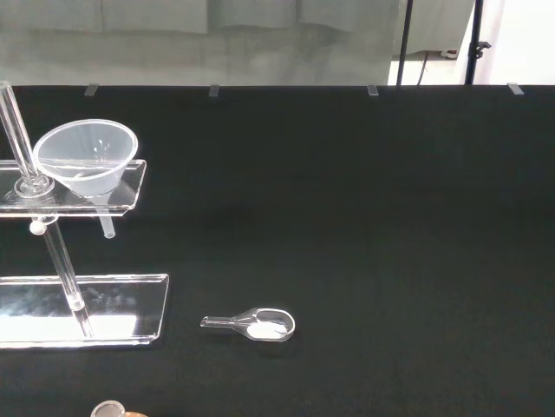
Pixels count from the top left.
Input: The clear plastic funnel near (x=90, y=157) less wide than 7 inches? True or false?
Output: true
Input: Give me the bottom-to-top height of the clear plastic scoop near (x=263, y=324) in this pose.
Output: I'd say 0.6 inches.
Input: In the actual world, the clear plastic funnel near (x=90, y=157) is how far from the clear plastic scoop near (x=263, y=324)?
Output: Roughly 10.3 inches.
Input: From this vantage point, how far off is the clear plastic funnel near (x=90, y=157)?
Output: The depth is 20.1 inches.
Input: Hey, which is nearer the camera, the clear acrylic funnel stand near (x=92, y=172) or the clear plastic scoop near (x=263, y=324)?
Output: The clear acrylic funnel stand is in front.
